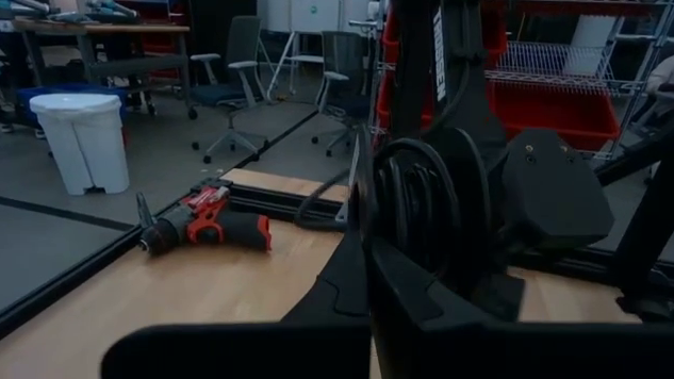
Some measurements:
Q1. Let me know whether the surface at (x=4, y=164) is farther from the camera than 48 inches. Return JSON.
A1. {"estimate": true}

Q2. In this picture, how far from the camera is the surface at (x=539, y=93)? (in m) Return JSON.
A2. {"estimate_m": 1.740}

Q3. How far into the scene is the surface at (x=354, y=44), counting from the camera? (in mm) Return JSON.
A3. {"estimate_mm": 3183}

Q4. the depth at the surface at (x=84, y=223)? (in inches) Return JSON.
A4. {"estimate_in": 80.3}

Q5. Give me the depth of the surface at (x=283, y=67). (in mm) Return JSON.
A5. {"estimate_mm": 5040}

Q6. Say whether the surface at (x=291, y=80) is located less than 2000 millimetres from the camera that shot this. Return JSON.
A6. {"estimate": false}

